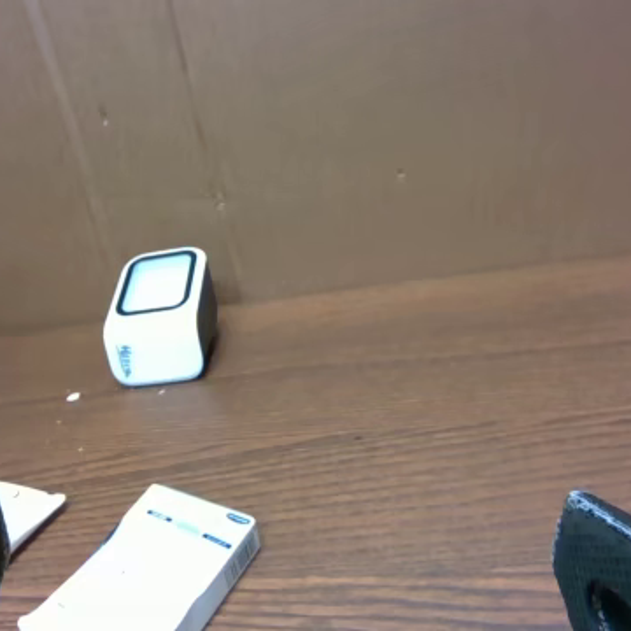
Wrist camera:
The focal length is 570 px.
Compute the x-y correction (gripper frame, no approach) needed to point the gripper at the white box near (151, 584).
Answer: left: 6.5 cm and down: 17.5 cm
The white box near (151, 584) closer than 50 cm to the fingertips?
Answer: yes
